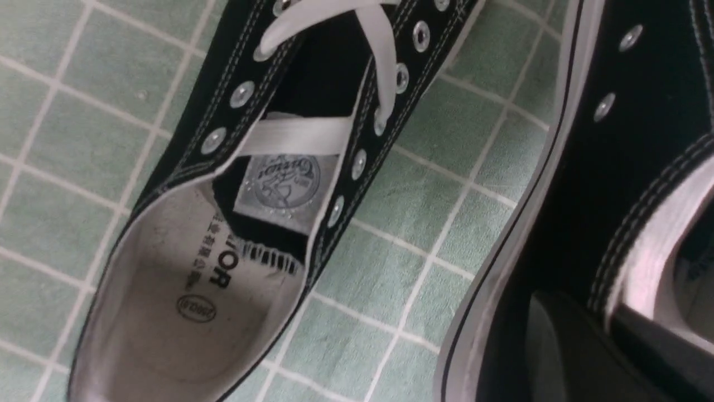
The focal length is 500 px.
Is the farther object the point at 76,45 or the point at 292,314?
the point at 76,45

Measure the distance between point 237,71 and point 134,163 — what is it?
98 millimetres

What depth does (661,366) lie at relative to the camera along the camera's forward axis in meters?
0.082

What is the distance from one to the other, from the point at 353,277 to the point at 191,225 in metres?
0.079

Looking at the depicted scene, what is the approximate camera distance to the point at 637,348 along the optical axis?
88 mm

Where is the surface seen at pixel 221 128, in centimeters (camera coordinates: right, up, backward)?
(-4.6, 2.6, -16.0)

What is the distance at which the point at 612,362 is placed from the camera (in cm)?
8.5

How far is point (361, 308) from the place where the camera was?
24.7 centimetres

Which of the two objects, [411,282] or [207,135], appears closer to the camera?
[207,135]

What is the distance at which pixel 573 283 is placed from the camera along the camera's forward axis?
0.107 meters

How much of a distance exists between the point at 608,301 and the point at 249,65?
0.127m

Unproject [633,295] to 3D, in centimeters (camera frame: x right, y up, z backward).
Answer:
(5.1, -1.6, -9.7)

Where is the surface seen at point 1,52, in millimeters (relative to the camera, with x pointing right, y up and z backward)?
(-166, 72, -229)

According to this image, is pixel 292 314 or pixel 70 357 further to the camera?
pixel 70 357

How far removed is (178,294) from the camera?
22.3 cm

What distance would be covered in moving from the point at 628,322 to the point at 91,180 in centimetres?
22.9

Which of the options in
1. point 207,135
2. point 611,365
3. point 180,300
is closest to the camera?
point 611,365

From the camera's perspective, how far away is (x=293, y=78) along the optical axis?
0.165 m

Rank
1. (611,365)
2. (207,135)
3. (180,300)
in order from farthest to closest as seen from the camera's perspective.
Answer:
(180,300), (207,135), (611,365)

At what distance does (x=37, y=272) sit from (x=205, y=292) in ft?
0.272

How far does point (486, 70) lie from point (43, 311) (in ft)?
0.778

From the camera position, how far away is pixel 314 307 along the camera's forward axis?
245 mm

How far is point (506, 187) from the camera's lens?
0.810ft
